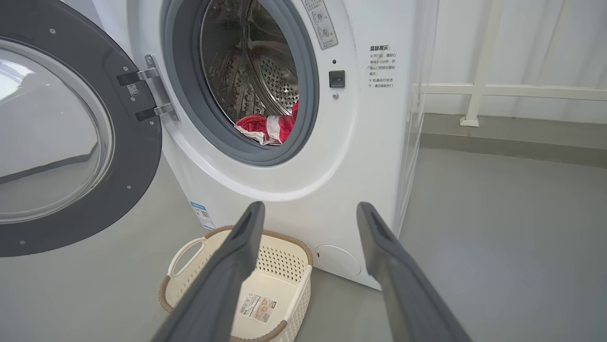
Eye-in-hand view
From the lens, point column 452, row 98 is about 37.2 inches away.
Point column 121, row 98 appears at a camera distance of 16.8 inches.
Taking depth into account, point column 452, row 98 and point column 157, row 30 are 40.5 inches apart.
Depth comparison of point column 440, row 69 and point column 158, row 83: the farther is point column 440, row 69.
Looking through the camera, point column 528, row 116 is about 35.9 inches away.
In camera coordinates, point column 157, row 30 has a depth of 16.0 inches.
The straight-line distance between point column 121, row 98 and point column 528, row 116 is 53.2 inches.
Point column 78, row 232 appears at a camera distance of 17.3 inches.
